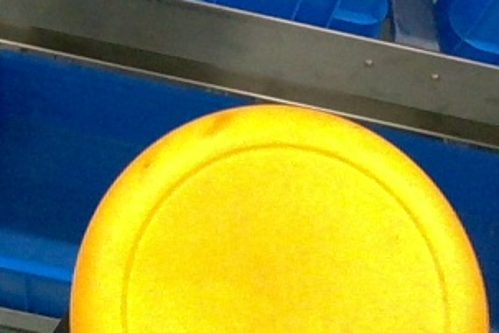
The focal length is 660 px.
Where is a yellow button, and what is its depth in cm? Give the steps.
Pixel: (279, 281)
Edges: (71, 287), (485, 287)
Apparent size = 485 - 71 = 414 px
True size ≈ 4.2 cm
Distance from the camera = focal length × true size / apparent size = 660 × 4.2 / 414 = 6.7 cm
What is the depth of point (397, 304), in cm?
6.6
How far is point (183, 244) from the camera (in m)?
0.067
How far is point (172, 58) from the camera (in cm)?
54.5
